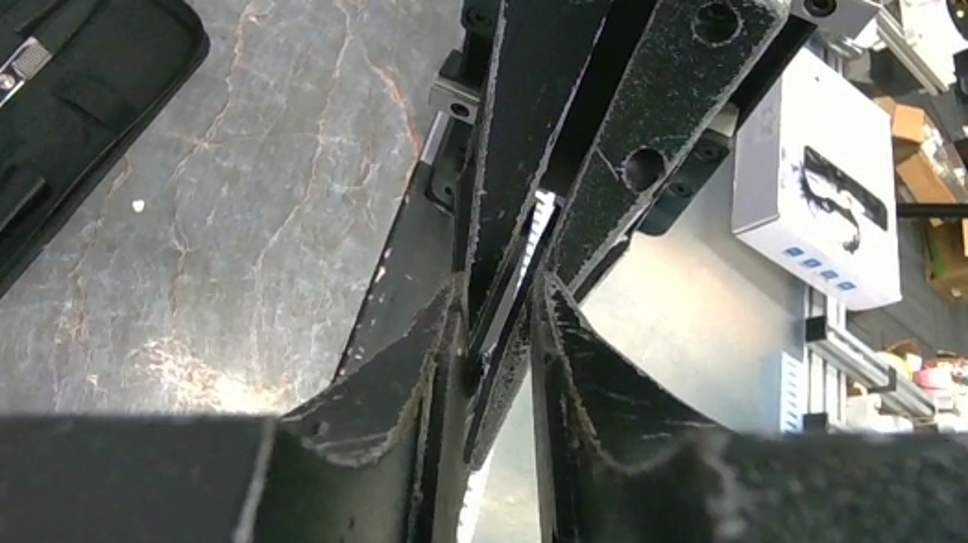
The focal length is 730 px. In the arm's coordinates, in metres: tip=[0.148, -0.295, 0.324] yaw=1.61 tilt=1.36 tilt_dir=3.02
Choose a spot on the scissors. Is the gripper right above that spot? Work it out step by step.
Scissors: pixel (36, 52)
Going straight down, the gripper lands at: (485, 289)
Offset right in the image ≈ -0.100 m
Offset up in the image ≈ 0.189 m
Image right, in the arm's axes = (cos(yaw), sin(yaw)) = (cos(1.61), sin(1.61)) = (-0.039, 0.999)
Image up, in the arm's axes = (-sin(yaw), cos(yaw)) = (-0.999, -0.039)
Move = offset right × image right + offset up × image up = -0.100 × (-0.039, 0.999) + 0.189 × (-0.999, -0.039) = (-0.185, -0.107) m
Target = tip + move = (0.148, -0.295) + (-0.185, -0.107) = (-0.037, -0.402) m
Distance to move = √((-0.185)² + (-0.107)²) = 0.214 m
Lined up (within 0.02 m)? 0.214 ≥ 0.02, so no
